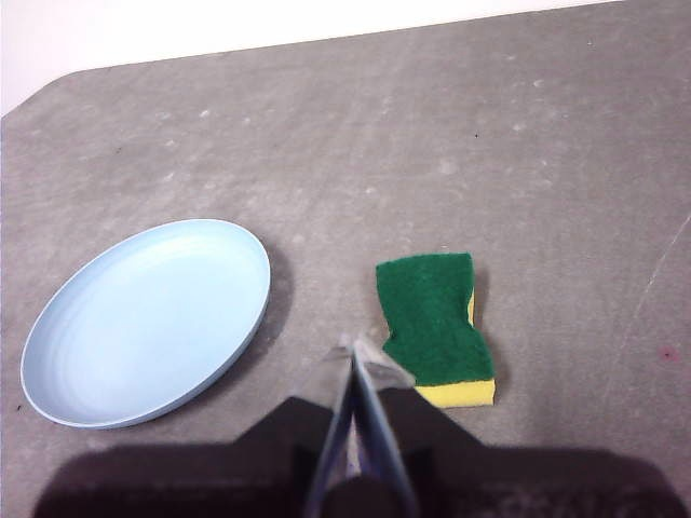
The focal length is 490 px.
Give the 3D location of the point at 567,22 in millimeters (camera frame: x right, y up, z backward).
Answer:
(265, 293, -608)

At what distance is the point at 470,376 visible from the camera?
0.28 metres

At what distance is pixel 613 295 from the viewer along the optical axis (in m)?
0.33

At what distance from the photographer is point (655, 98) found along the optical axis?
45.9 centimetres

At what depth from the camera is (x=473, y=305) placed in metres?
0.33

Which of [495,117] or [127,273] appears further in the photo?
[495,117]

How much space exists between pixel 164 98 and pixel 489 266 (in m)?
0.58

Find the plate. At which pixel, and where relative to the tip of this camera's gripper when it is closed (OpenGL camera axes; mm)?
(146, 317), offset (-172, -24, -272)

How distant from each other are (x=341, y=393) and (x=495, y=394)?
22.1 centimetres

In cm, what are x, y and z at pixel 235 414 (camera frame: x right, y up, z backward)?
(-8.0, -10.6, -32.9)

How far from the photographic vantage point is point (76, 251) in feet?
1.66

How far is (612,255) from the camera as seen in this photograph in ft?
1.14

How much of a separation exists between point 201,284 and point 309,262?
95mm

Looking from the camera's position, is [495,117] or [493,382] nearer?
[493,382]

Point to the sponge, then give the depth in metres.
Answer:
(434, 325), 0.302 metres

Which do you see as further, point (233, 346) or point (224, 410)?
point (233, 346)

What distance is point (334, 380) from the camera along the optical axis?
104 mm

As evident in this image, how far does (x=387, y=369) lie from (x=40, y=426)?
1.177 feet

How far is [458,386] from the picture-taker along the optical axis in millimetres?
284
